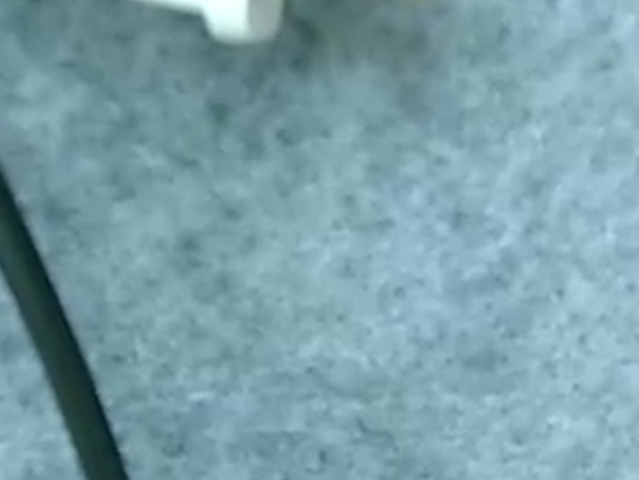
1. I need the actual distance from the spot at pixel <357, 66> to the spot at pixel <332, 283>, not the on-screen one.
about 0.9in
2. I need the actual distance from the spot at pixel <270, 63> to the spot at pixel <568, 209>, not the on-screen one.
about 1.3in
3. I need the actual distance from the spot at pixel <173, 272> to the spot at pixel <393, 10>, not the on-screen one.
about 1.4in
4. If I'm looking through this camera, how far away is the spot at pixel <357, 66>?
about 4.1in
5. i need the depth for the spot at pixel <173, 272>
about 4.4in
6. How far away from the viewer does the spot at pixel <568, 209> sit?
about 4.1in
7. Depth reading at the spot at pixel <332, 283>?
about 4.4in
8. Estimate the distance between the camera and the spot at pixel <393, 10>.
about 4.0in
